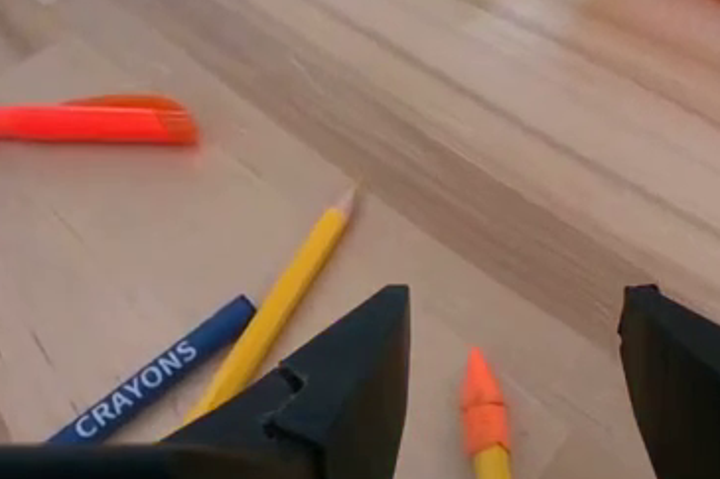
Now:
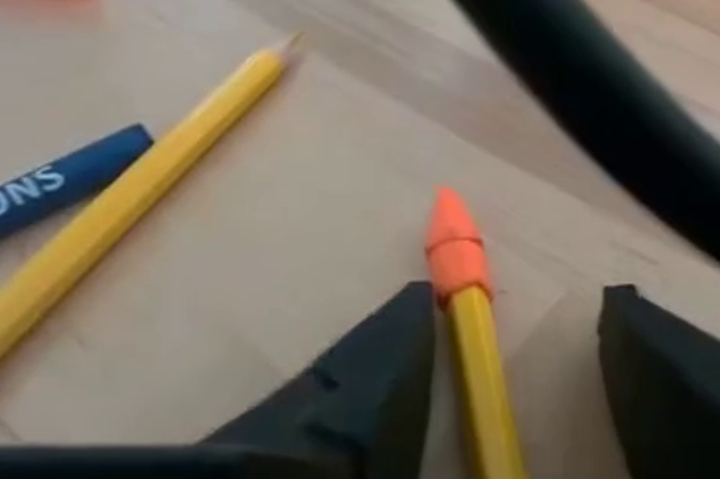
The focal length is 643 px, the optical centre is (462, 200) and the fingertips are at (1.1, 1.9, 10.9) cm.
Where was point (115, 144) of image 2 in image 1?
[228, 315]
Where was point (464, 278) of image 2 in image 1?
[488, 439]
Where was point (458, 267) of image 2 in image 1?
[483, 428]
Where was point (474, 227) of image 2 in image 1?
[498, 388]
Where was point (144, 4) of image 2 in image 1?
[238, 154]
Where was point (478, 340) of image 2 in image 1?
out of view
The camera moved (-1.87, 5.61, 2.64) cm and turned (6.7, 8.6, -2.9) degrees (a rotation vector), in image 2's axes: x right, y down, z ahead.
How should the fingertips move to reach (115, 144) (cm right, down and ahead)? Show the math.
Same point in image 1: (228, 315)
Lens distortion: small
Corrected for the turn = (228, 315) rotated by (-6.7, -8.6, 2.9) degrees = (94, 390)
Disparity in y = 390 - 144 = 246 px
Pixels from centre = 390 - 200 = 190 px
Depth = (focal length * move down - pixels from centre * move ahead) / disparity = (643 * 5.61 - 190 * 2.64) / 246 = (3607.23 - 501.6) / 246 = 3105.63 / 246 = 12.6 cm
Right of the camera = (x - centre x) * depth / focal length = (115 - 462) * 12.6 / 643 = -6.8 cm
Down from the camera = (y - centre y) * depth / focal length = (144 - 200) * 12.6 / 643 = -1.1 cm
Offset = (right, down, depth) - fingertips = (-6.8, -1.1, 12.6) - (1.1, 1.9, 10.9) = (-7.9, -3.0, 1.7) cm
Between the fingers? no
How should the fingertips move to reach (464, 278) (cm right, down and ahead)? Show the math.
Same point in image 1: (488, 439)
Lens distortion: small
Corrected for the turn = (488, 439) rotated by (-6.7, -8.6, 2.9) degrees = (375, 530)
Disparity in y = 530 - 278 = 252 px
Pixels from centre = 530 - 200 = 330 px
Depth = (focal length * move down - pixels from centre * move ahead) / disparity = (643 * 5.61 - 330 * 2.64) / 252 = (3607.23 - 871.2) / 252 = 2736.03 / 252 = 10.9 cm
Right of the camera = (x - centre x) * depth / focal length = (464 - 462) * 10.9 / 643 = 0.0 cm
Down from the camera = (y - centre y) * depth / focal length = (278 - 200) * 10.9 / 643 = 1.3 cm
Offset = (right, down, depth) - fingertips = (0.0, 1.3, 10.9) - (1.1, 1.9, 10.9) = (-1.1, -0.6, 0.0) cm
Between the fingers? yes
